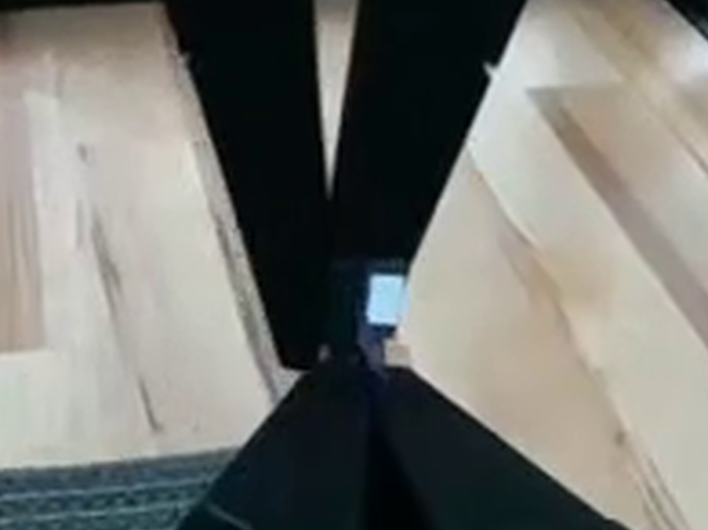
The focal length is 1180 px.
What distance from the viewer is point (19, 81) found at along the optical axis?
1.404 feet

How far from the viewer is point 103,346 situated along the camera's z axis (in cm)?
32.5

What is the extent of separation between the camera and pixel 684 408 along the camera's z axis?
1.074ft

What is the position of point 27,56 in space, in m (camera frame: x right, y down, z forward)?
(-0.126, -0.080, 0.442)

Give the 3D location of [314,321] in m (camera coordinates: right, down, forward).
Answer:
(-0.004, 0.005, 0.116)

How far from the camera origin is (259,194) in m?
0.108

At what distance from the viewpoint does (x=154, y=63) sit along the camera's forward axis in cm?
44.5

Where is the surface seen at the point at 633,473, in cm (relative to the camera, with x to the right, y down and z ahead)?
(7.1, 5.3, 30.8)

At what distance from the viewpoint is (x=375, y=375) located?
101 mm

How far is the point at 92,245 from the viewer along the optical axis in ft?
1.178

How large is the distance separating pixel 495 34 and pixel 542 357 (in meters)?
0.245

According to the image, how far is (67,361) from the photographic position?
0.320 m

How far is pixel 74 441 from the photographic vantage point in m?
0.299

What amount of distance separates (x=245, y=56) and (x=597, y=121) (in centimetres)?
35.3
